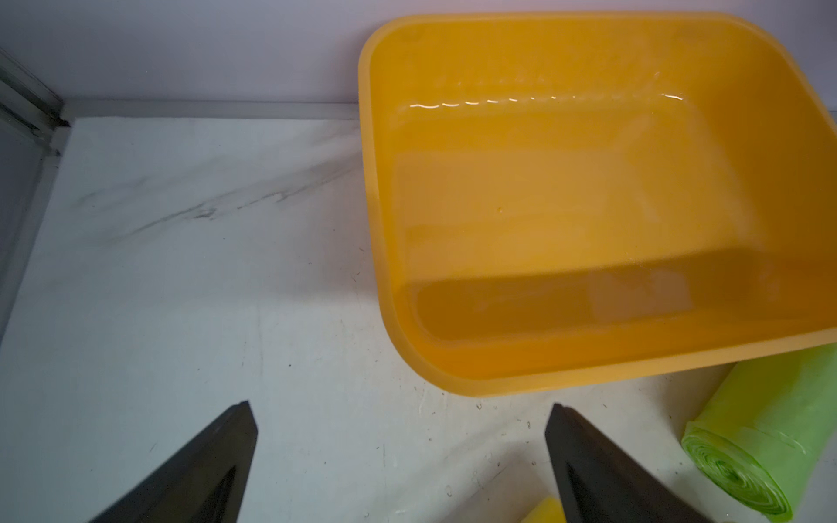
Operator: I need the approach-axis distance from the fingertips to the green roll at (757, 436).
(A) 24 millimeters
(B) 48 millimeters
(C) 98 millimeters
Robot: B
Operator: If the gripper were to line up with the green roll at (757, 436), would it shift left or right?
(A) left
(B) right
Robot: B
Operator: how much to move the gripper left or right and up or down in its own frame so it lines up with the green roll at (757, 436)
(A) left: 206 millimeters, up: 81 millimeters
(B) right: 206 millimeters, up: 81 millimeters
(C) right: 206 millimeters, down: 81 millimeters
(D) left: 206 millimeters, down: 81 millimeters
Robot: C
